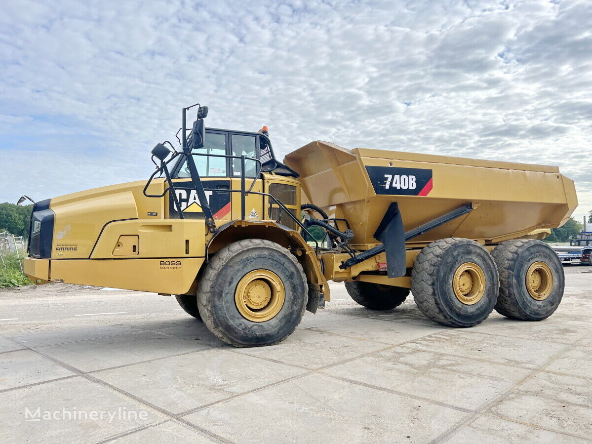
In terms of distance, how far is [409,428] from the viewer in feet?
10.1

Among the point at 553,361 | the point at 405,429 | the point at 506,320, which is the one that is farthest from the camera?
the point at 506,320

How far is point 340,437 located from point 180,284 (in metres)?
2.71

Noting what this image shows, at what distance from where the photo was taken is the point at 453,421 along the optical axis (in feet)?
10.5

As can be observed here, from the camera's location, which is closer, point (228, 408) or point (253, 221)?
point (228, 408)

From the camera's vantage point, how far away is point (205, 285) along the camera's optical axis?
514cm

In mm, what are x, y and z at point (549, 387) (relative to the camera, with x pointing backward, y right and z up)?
(-3949, 2111, -1378)

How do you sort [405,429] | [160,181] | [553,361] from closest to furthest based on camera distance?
1. [405,429]
2. [553,361]
3. [160,181]

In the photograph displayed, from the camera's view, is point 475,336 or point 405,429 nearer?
point 405,429

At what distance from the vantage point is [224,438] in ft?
9.62

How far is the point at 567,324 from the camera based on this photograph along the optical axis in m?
7.11

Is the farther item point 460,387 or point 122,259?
point 122,259

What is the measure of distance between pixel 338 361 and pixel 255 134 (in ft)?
10.9

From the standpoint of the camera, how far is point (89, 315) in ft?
27.0

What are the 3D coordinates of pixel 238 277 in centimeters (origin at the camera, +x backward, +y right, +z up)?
(-523, -64, -62)

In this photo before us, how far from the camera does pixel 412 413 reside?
132 inches

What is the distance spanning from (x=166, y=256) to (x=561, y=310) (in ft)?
23.9

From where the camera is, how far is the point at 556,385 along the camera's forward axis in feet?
13.1

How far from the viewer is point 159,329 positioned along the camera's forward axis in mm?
6617

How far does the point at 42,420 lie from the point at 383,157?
200 inches

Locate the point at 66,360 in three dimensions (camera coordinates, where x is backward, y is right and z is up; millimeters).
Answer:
(-4785, -2320, -1402)

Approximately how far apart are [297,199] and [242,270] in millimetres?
1975

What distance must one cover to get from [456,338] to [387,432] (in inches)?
131
